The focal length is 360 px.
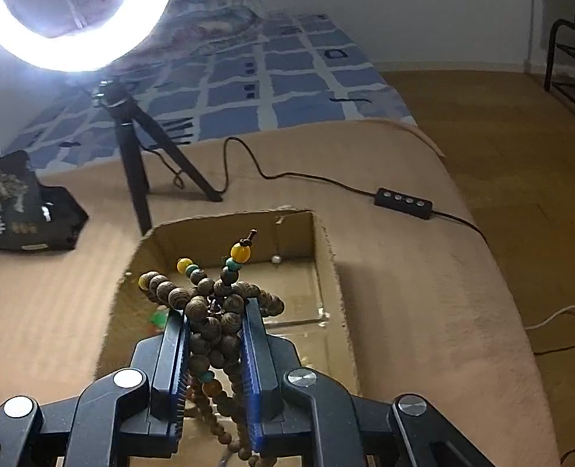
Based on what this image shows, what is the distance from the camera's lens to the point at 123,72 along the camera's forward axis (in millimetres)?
997

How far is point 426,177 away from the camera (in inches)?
17.97

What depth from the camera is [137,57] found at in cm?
97.7

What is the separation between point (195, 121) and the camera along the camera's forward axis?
0.66 meters

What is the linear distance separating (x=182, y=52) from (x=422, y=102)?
936 millimetres

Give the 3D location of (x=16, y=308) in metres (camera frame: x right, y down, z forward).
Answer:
(-0.323, 0.099, 0.343)

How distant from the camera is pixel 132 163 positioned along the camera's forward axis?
362 mm

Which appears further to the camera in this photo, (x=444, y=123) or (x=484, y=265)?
(x=444, y=123)

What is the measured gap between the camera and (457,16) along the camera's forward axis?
1.35 meters

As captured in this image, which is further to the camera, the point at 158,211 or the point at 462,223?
the point at 158,211

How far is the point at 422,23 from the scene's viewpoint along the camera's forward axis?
4.552 feet

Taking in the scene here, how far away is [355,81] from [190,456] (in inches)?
29.06

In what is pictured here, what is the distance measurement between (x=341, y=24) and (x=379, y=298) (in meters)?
1.45

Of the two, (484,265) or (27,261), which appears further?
(27,261)

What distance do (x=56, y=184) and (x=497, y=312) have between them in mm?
676

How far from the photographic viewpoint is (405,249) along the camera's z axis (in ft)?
1.21

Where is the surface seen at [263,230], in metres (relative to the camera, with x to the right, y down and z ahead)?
(-0.022, -0.003, 0.343)

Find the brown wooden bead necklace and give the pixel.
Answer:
[205,325]
